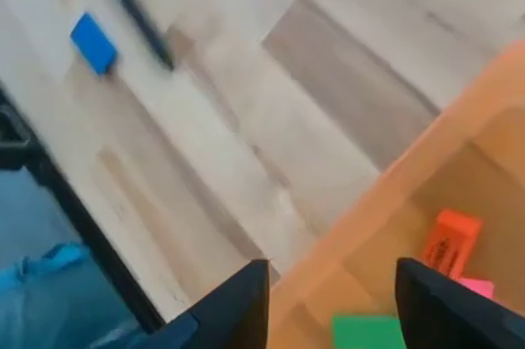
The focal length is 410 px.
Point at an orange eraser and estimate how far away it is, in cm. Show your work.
Location: (454, 235)
Opposite edges: (430, 233), (470, 250)
Apparent size = √((470 - 430)² + (250 - 233)²) = 43 px
Real size ≈ 2.1 cm
Distance from the camera = focal length × real size / apparent size = 410 × 2.1 / 43 = 20.0 cm
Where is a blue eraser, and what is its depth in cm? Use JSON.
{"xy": [94, 44], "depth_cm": 29.6}
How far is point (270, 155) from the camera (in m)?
0.249
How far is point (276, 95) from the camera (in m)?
0.245
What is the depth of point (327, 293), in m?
0.238
